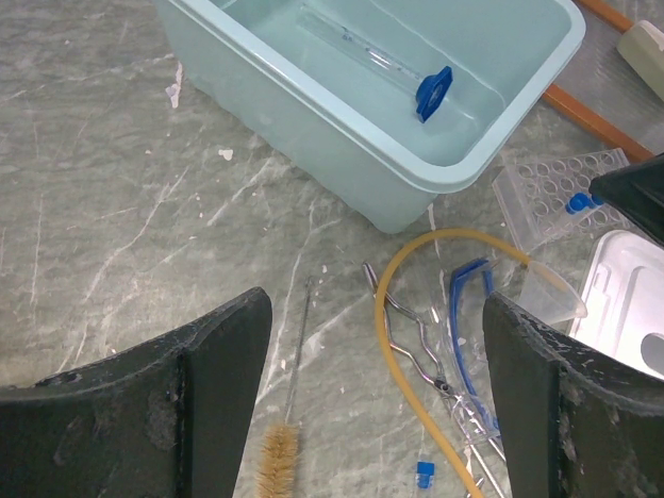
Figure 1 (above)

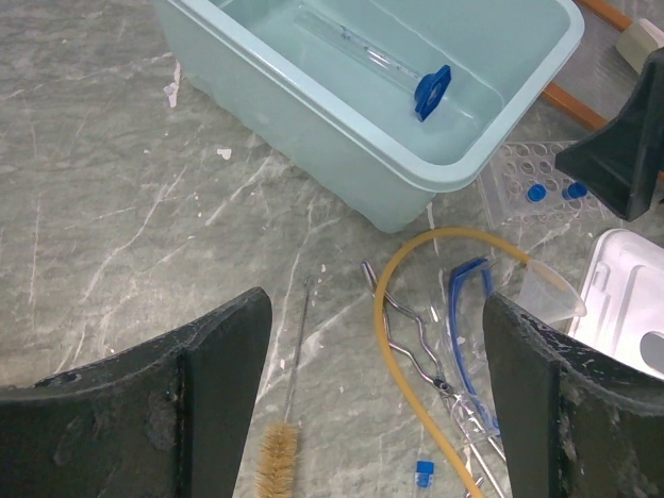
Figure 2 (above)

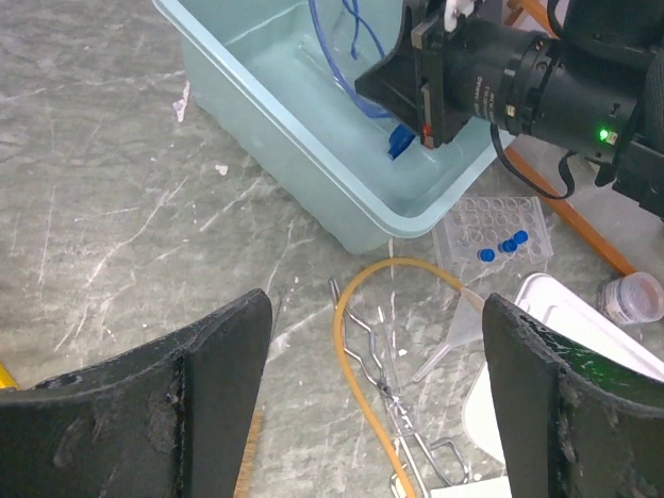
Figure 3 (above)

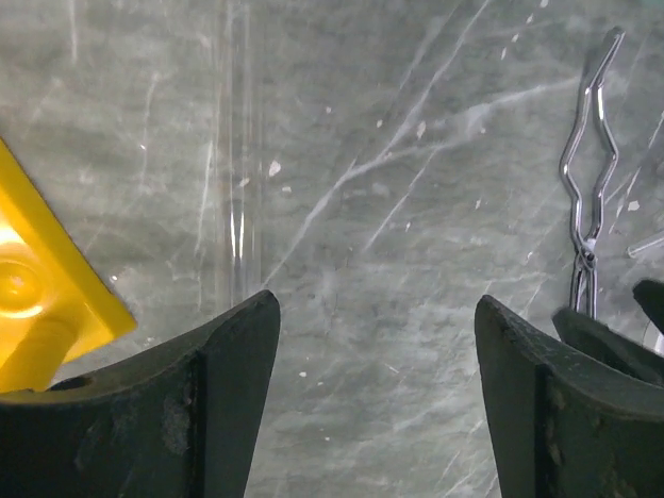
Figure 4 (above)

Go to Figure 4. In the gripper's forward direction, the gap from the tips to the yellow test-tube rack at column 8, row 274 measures 1.0cm.
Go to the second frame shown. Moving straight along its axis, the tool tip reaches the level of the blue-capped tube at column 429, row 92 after 29.7cm.
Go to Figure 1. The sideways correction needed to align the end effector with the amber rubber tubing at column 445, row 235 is 4.9cm to the right.
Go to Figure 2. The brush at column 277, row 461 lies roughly 21.6cm from the fingertips.
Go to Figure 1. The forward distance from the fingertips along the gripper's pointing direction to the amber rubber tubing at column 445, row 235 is 18.5cm.
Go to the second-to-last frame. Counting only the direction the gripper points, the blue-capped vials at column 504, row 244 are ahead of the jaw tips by 20.8cm.
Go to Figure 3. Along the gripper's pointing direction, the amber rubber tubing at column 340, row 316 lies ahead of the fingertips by 14.7cm.
